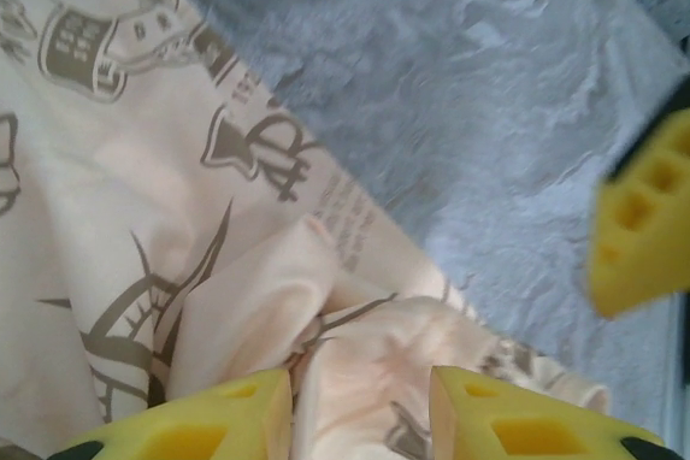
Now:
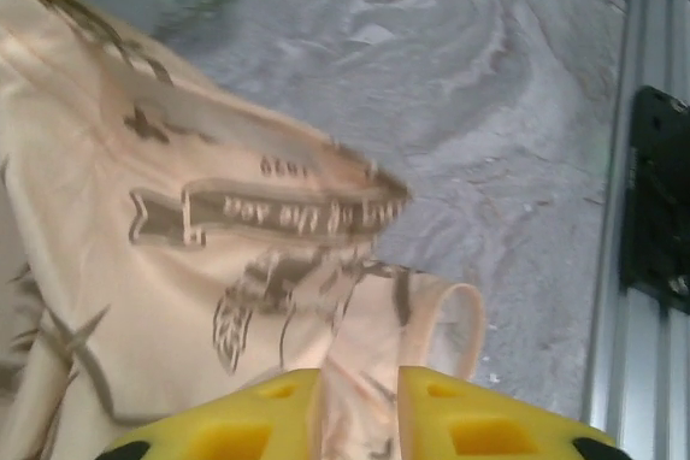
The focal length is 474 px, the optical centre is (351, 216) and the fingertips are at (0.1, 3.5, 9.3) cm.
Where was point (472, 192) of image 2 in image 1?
[569, 251]
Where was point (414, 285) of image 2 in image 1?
[538, 371]
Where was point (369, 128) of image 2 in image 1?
[478, 151]
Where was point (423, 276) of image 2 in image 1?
[546, 361]
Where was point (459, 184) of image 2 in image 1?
[558, 240]
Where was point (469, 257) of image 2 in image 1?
[564, 330]
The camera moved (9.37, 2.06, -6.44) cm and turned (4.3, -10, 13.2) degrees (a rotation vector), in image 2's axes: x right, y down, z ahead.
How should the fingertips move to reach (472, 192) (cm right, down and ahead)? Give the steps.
Same point in image 1: (569, 251)
Lens distortion: small
With the camera's turn undone = (569, 251) rotated by (-4.3, 10, -13.2) degrees = (687, 226)
Disparity in x = 687 - 472 = 215 px
Pixels from centre = 687 - 351 = 336 px
Depth = (focal length · move right - pixels from centre · move ahead) / disparity = (474 · 9.37 - 336 · (-6.44)) / 215 = (4441.38 - (-2163.84)) / 215 = 6605.22 / 215 = 30.7 cm
Right of the camera = (x - centre x) · depth / focal length = (472 - 351) · 30.7 / 474 = 7.8 cm
Down from the camera = (y - centre y) · depth / focal length = (192 - 216) · 30.7 / 474 = -1.6 cm
From the fingertips = (right, down, depth) - fingertips = (7.8, -1.6, 30.7) - (0.1, 3.5, 9.3) = (7.7, -5.1, 21.4) cm
Between the fingers? no
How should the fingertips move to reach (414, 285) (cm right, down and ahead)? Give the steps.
Same point in image 1: (538, 371)
Lens distortion: small
With the camera's turn undone = (538, 371) rotated by (-4.3, 10, -13.2) degrees = (688, 365)
Disparity in x = 688 - 414 = 274 px
Pixels from centre = 688 - 351 = 337 px
Depth = (focal length · move right - pixels from centre · move ahead) / disparity = (474 · 9.37 - 337 · (-6.44)) / 274 = (4441.38 - (-2170.28)) / 274 = 6611.66 / 274 = 24.1 cm
Right of the camera = (x - centre x) · depth / focal length = (414 - 351) · 24.1 / 474 = 3.2 cm
Down from the camera = (y - centre y) · depth / focal length = (285 - 216) · 24.1 / 474 = 3.5 cm
From the fingertips = (right, down, depth) - fingertips = (3.2, 3.5, 24.1) - (0.1, 3.5, 9.3) = (3.1, 0.0, 14.8) cm
Between the fingers? no
